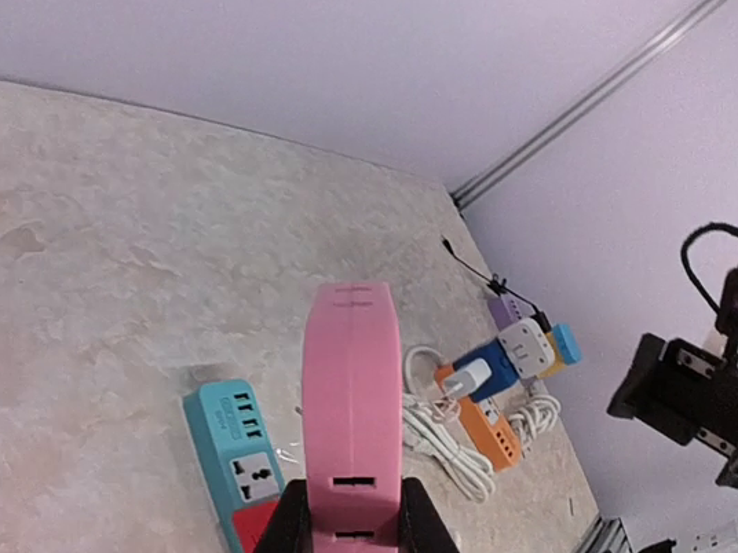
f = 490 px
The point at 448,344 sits 66.8 centimetres from the camera.
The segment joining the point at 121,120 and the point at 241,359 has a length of 28.6 centimetres.
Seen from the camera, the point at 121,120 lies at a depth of 45.6 centimetres.
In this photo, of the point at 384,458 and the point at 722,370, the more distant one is the point at 722,370.
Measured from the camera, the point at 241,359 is 42.0 centimetres away.
